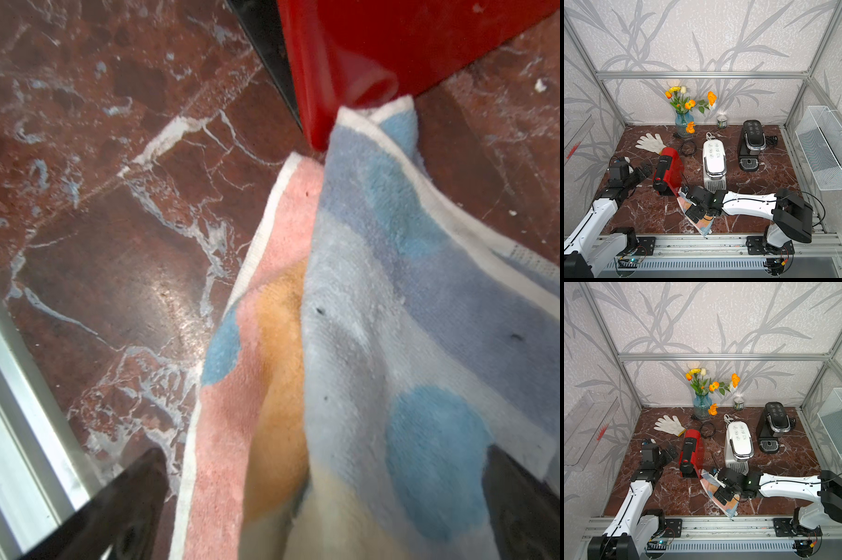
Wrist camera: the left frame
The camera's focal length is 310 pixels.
**Report the point-to-point distance between the striped pastel cloth seen at column 393, row 290 and the surface at column 548, row 524.**
Around 7.6 centimetres.

**Quick one: depth of the striped pastel cloth seen at column 393, row 290?**
Around 12.0 centimetres.

**distance camera the surface at column 315, row 132**
Around 15.0 centimetres.

**Could you work out the distance between the surface at column 355, row 168 and the surface at column 300, row 61?**
Around 4.0 centimetres.

**between the surface at column 355, row 168 and the surface at column 72, row 376 which is further from camera**
The surface at column 72, row 376.

**i need the depth for the surface at column 300, row 61**
Around 11.3 centimetres.

**Work out how far the surface at column 72, row 376 is from the surface at column 50, row 82.**
Around 14.8 centimetres.

